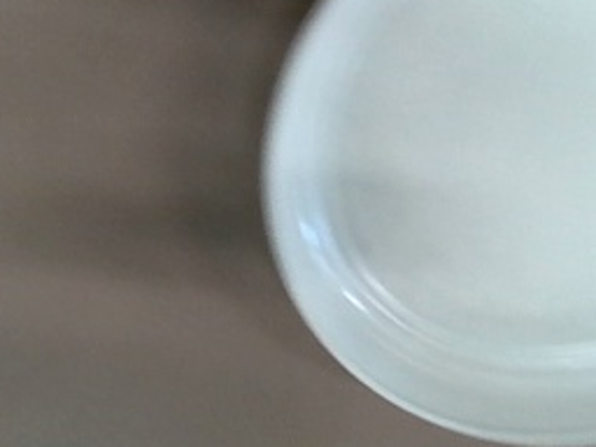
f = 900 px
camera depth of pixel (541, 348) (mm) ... 319
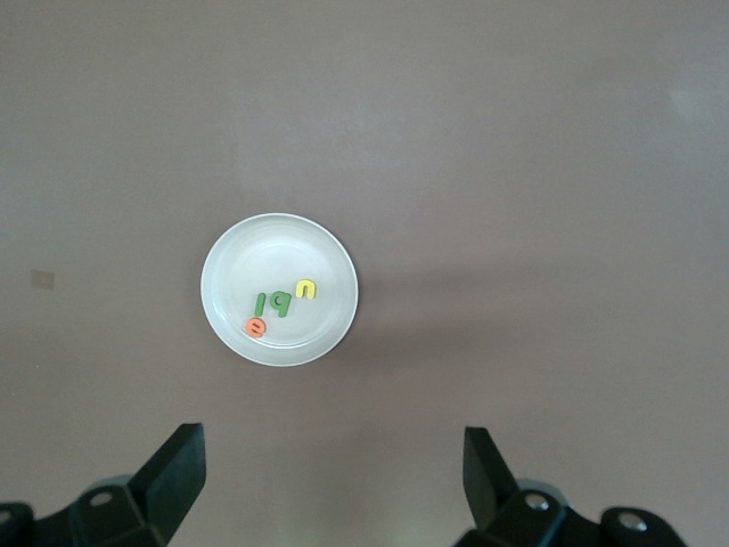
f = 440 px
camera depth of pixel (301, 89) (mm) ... 538
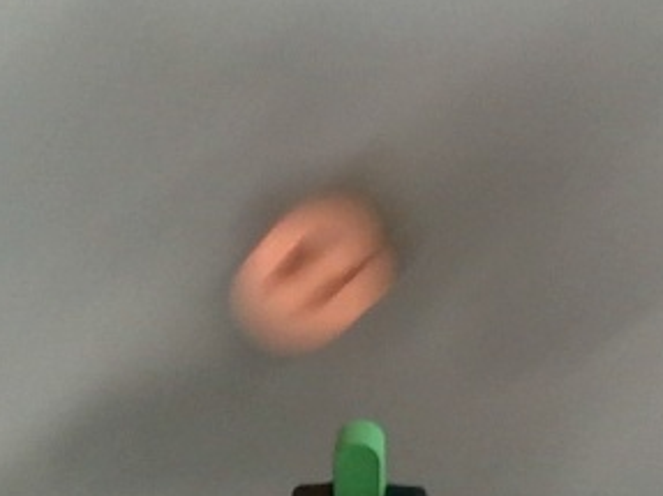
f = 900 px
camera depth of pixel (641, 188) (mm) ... 186
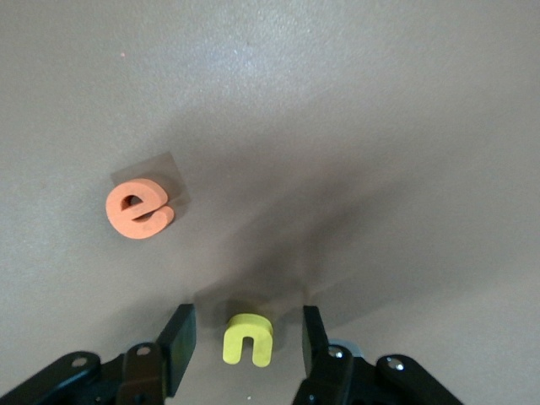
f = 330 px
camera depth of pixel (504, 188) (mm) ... 140
